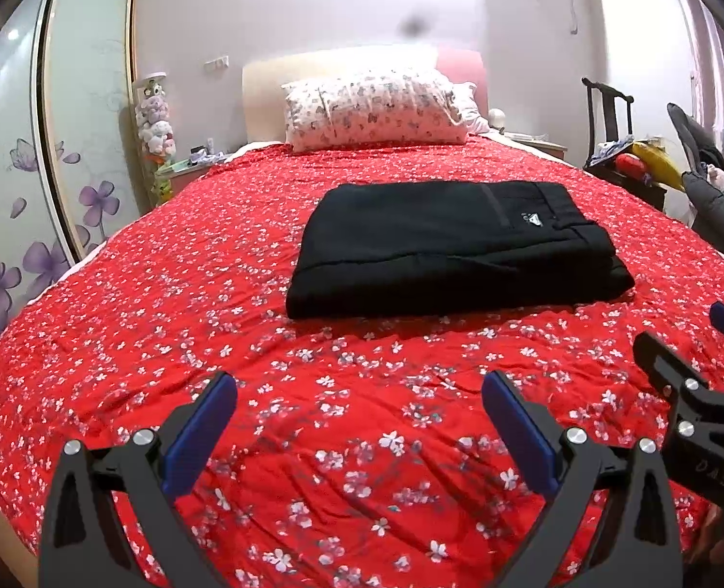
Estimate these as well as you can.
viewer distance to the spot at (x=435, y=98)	37 inches
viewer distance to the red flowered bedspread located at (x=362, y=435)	5 inches
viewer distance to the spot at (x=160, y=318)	10 inches
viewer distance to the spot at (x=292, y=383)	7 inches
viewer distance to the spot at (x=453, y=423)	5 inches
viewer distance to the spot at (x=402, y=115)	38 inches
